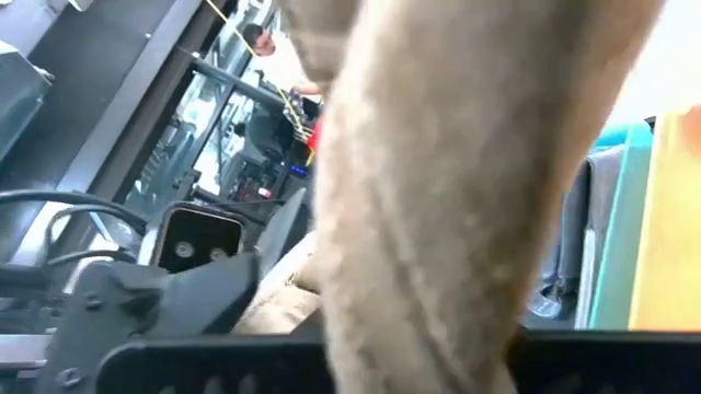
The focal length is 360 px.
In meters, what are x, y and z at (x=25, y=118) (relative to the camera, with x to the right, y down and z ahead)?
(-2.088, -0.495, 2.211)

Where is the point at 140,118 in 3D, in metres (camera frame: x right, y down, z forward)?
(-1.764, -0.641, 2.872)

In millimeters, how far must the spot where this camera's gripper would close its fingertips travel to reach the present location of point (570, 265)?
198

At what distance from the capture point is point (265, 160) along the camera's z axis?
10.837ft

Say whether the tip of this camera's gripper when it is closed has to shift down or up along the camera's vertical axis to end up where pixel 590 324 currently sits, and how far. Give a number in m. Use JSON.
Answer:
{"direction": "down", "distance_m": 0.058}

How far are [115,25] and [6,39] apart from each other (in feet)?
2.193

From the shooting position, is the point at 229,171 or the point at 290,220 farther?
the point at 229,171

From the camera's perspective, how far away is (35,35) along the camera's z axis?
240.2 centimetres

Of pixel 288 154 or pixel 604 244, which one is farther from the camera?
pixel 288 154

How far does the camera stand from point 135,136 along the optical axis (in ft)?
9.336

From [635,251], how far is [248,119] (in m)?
3.346

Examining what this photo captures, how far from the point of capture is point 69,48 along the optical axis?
2.540m

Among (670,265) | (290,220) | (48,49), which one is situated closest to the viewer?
(670,265)

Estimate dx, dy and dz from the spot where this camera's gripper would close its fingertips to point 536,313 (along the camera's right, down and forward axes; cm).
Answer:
(13.8, 7.8, 18.2)

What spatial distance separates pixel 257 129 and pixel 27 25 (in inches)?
65.89

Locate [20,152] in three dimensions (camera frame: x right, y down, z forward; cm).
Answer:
(-231.2, -30.6, 240.9)

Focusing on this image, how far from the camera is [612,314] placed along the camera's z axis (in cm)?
20.9

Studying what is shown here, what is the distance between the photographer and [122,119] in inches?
107.72

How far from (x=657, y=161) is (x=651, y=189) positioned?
2.1cm

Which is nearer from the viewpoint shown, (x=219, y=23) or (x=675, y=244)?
(x=675, y=244)

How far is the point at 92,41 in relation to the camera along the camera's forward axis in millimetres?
2611

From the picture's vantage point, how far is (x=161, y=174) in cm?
301.1

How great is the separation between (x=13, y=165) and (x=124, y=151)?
0.657m

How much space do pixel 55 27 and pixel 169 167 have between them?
121.9 centimetres

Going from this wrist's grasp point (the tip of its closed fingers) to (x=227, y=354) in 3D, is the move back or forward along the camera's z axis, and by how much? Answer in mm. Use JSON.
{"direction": "back", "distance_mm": 75}

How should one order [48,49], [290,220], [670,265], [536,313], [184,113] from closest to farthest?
1. [670,265]
2. [536,313]
3. [290,220]
4. [48,49]
5. [184,113]

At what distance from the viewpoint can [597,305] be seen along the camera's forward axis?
0.700 ft
